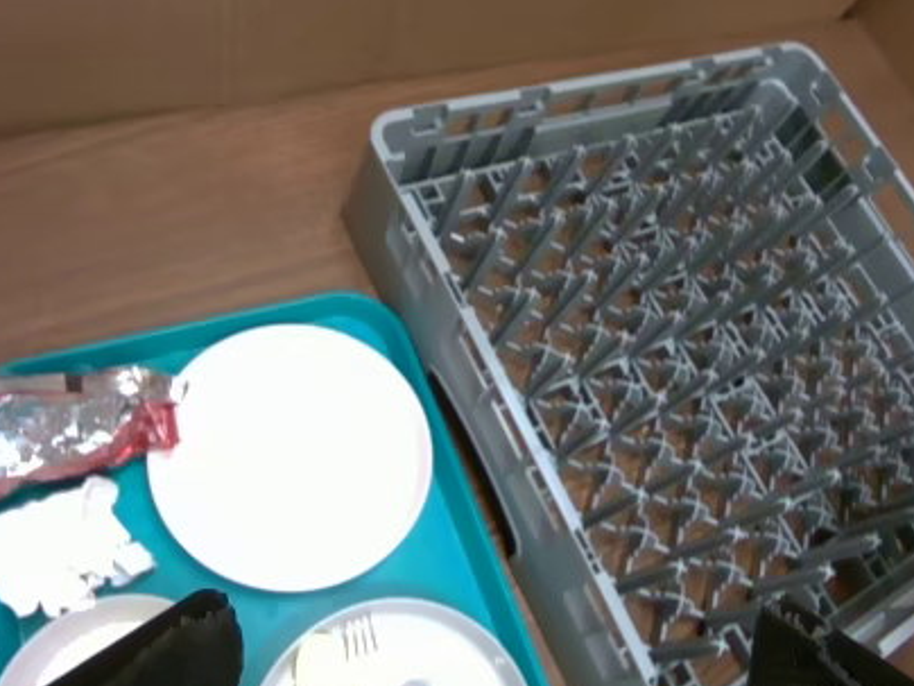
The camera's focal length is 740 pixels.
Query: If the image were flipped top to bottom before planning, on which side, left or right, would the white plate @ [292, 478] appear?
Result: Left
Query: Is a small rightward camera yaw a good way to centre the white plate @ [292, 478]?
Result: No
